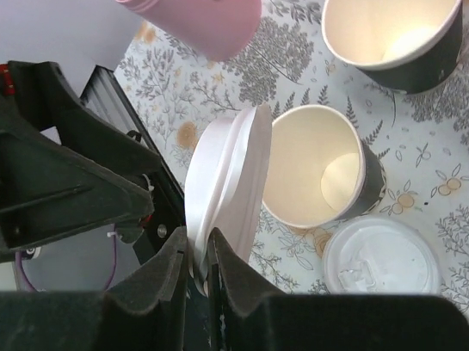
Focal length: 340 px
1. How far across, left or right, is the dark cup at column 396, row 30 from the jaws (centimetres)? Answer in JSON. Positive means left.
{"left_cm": -18}
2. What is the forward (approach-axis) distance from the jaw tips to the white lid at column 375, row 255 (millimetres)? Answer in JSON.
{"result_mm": 65}
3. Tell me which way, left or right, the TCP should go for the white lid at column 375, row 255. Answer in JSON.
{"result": "right"}
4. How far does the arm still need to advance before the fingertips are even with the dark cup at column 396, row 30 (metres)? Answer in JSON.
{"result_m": 0.22}
